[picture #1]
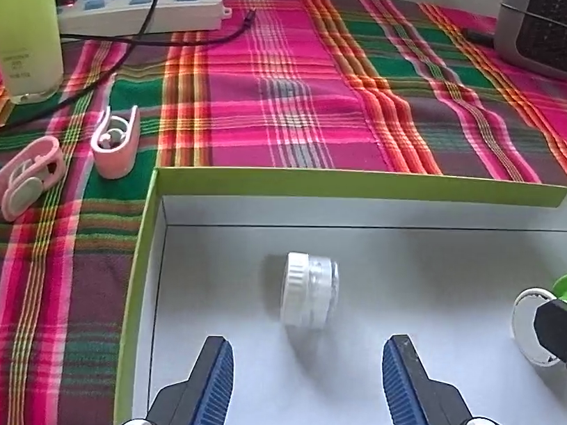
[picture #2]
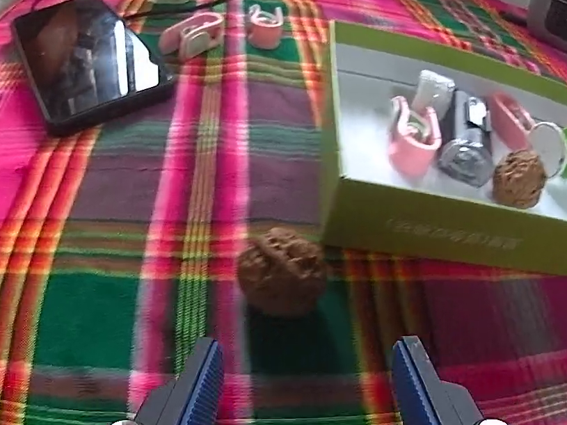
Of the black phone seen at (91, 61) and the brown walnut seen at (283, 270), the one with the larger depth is the black phone.
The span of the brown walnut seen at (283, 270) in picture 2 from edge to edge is three centimetres.
